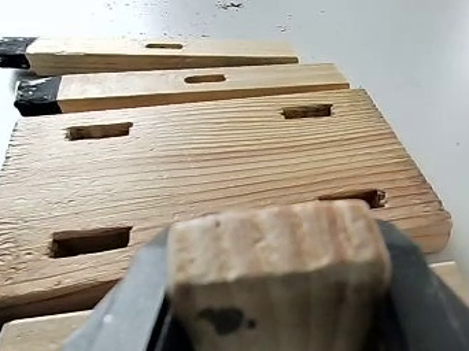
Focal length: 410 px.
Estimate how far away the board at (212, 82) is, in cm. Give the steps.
Actual span: about 22.6 cm
Opposite edges: (16, 98), (339, 73)
Apparent span = sqrt((339 - 16)^2 + (98 - 73)^2) = 324 px
Distance = focal length * actual span / apparent span = 410 * 22.6 / 324 = 28.6 cm
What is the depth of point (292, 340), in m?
0.073
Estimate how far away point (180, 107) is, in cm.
27.5
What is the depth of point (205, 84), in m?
0.300
